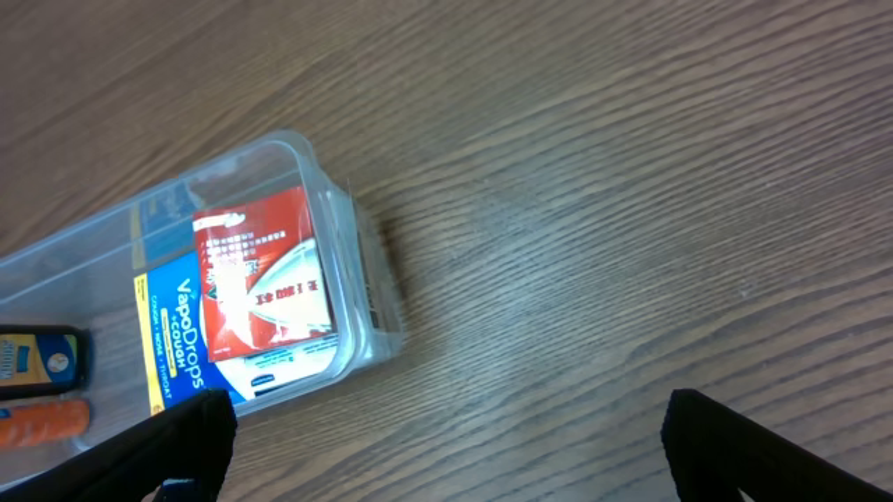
Should the hand be moved left or right to match up with the container at pixel column 66, row 285?
Answer: left
Forward gap along the gripper's pointing direction between gripper tips and the container at pixel column 66, row 285?
Answer: 20.2cm
